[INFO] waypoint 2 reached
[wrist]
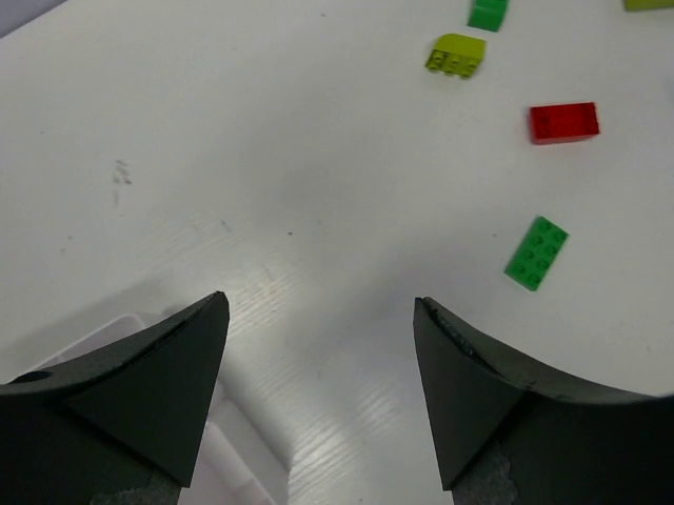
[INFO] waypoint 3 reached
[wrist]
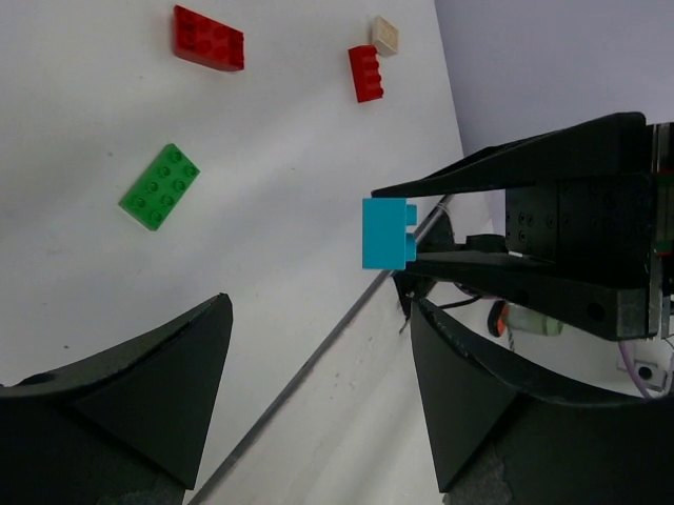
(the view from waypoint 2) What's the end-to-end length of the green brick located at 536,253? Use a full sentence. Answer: Measured along its longest side, the green brick located at 536,253 is about 0.064 meters.
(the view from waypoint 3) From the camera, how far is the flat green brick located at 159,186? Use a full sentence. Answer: The flat green brick located at 159,186 sits 0.314 meters from the camera.
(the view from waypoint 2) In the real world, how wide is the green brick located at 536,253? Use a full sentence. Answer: From the image, the width of the green brick located at 536,253 is estimated at 0.034 meters.
